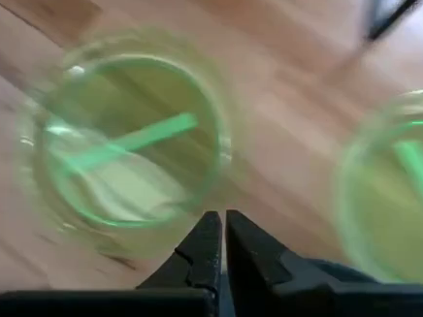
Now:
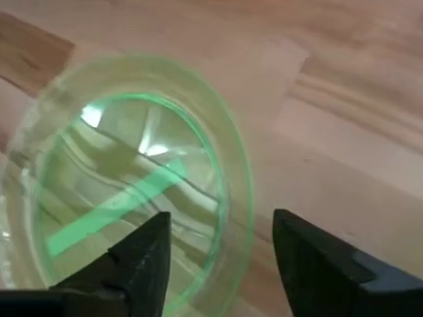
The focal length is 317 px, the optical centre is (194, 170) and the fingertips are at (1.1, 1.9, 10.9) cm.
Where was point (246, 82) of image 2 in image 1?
[242, 74]
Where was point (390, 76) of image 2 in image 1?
[321, 90]
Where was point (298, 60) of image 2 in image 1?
[272, 68]
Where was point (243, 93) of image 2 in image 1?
[239, 80]
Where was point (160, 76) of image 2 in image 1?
[182, 52]
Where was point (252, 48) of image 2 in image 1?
[244, 54]
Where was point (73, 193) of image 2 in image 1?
[91, 128]
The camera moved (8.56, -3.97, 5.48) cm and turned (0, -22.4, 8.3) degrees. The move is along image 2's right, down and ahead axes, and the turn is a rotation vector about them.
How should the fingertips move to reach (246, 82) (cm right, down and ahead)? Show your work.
Match in image 1: (242, 74)
Lens distortion: small
Corrected for the turn = (242, 74) rotated by (0, 22.4, -8.3) degrees = (366, 44)
Shift in x = 366 − 246 = 120 px
Pixels from centre = 366 − 194 = 172 px
Depth = (focal length × move right − pixels from centre × move ahead) ÷ shift = (317 × 8.56 − 172 × 5.48) ÷ 120 = (2713.52 − 942.56) ÷ 120 = 1770.96 ÷ 120 = 14.8 cm
Right of the camera = (x − centre x) × depth ÷ focal length = (246 − 194) × 14.8 ÷ 317 = 2.4 cm
Down from the camera = (y − centre y) × depth ÷ focal length = (82 − 170) × 14.8 ÷ 317 = -4.1 cm
From the fingertips = (right, down, depth) − fingertips = (2.4, -4.1, 14.8) − (1.1, 1.9, 10.9) = (1.3, -6.0, 3.9) cm
Between the fingers? no
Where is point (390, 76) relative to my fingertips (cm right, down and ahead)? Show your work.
Match in image 1: (321, 90)
Lens distortion: small
Corrected for the turn = (321, 90) rotated by (0, 22.4, -8.3) degrees = (483, 34)
Shift in x = 483 − 390 = 93 px
Pixels from centre = 483 − 194 = 289 px
Depth = (focal length × move right − pixels from centre × move ahead) ÷ shift = (317 × 8.56 − 289 × 5.48) ÷ 93 = (2713.52 − 1583.72) ÷ 93 = 1129.8 ÷ 93 = 12.1 cm
Right of the camera = (x − centre x) × depth ÷ focal length = (390 − 194) × 12.1 ÷ 317 = 7.5 cm
Down from the camera = (y − centre y) × depth ÷ focal length = (76 − 170) × 12.1 ÷ 317 = -3.6 cm
From the fingertips = (right, down, depth) − fingertips = (7.5, -3.6, 12.1) − (1.1, 1.9, 10.9) = (6.4, -5.5, 1.2) cm
Between the fingers? no
